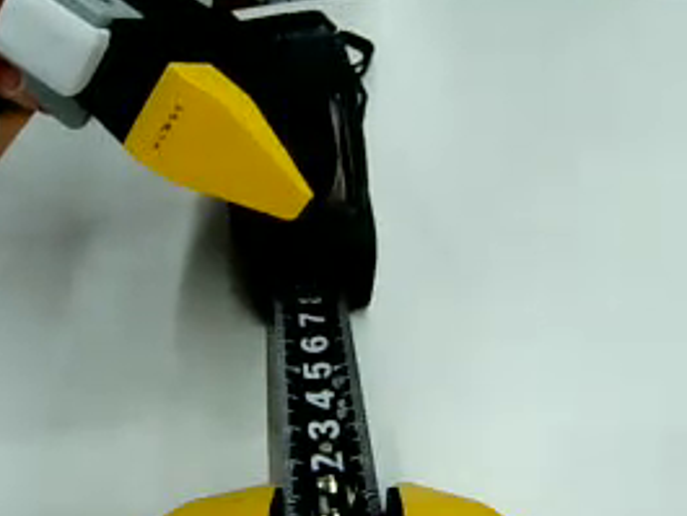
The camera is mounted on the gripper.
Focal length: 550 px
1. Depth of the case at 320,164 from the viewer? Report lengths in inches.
That's 6.8 inches.
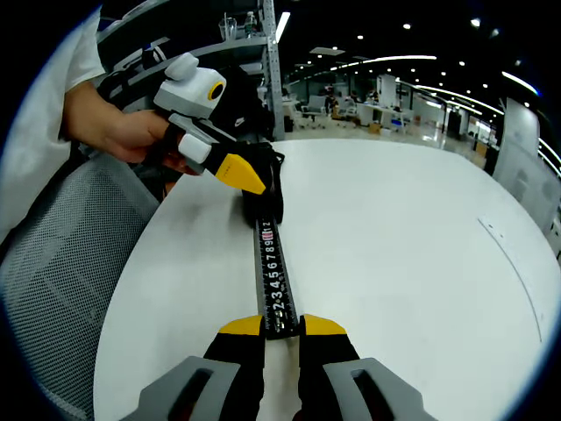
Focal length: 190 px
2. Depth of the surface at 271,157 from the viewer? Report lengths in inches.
That's 8.4 inches.
